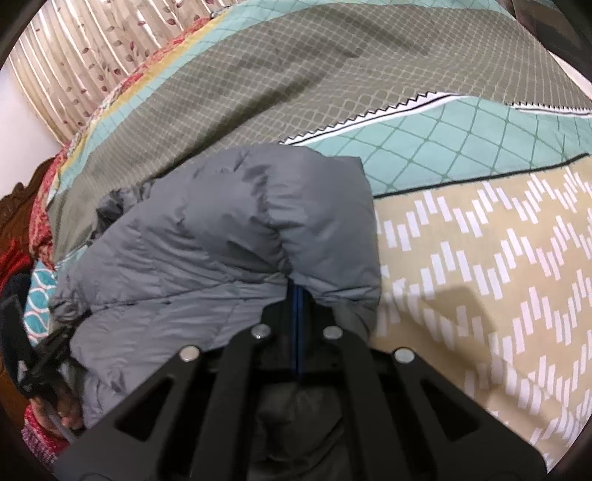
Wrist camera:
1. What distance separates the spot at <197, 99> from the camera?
About 26 cm.
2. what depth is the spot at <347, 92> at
About 20 cm.
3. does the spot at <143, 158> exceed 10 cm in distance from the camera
Yes.
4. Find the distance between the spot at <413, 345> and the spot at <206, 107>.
About 34 cm.
